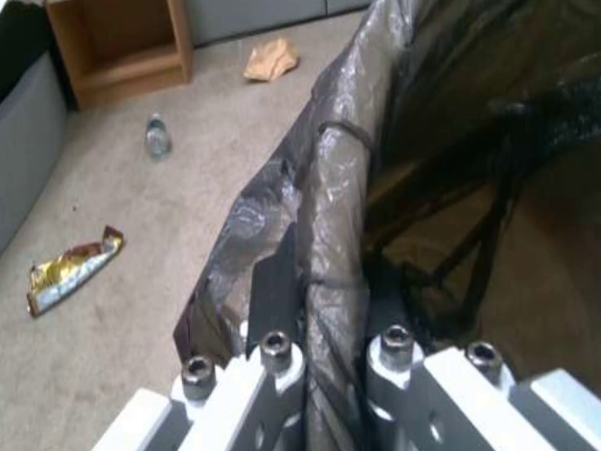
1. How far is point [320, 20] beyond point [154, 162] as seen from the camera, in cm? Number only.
59.4
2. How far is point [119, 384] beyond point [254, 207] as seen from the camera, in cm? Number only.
43.5
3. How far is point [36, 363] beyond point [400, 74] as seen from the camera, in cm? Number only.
51.4
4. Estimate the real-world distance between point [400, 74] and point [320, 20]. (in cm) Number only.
162.7
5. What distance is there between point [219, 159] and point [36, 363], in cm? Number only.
53.9
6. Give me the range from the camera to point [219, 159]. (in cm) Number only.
103.0
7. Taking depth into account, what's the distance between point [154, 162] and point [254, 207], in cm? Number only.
97.4
